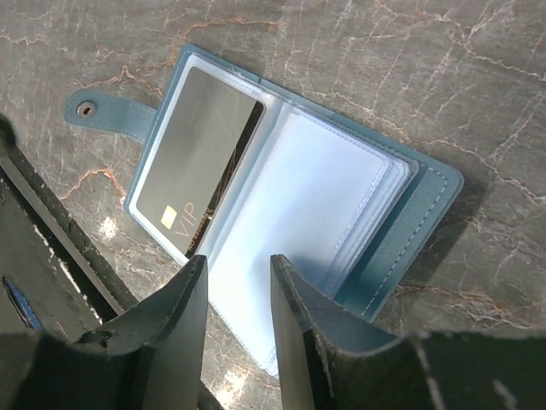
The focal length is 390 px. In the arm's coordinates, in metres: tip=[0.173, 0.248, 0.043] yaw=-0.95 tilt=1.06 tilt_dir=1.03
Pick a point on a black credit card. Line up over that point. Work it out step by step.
Black credit card: pixel (216, 114)
Where the gripper would land: (264, 259)
Error right in the picture ~ -0.029 m
Error up in the picture ~ 0.069 m
Picture right, in the arm's axes = (cos(yaw), sin(yaw)) = (cos(-0.95), sin(-0.95)) = (0.582, -0.813)
Picture up, in the arm's axes = (-sin(yaw), cos(yaw)) = (0.813, 0.582)
Move = error right * picture right + error up * picture up = -0.029 * (0.582, -0.813) + 0.069 * (0.813, 0.582) = (0.039, 0.064) m
New position = tip + move = (0.173, 0.248) + (0.039, 0.064) = (0.212, 0.312) m
Distance to move = sqrt(0.039**2 + 0.064**2) = 0.075 m
Lined up before moving (within 0.02 m)? 0.075 >= 0.02, so no
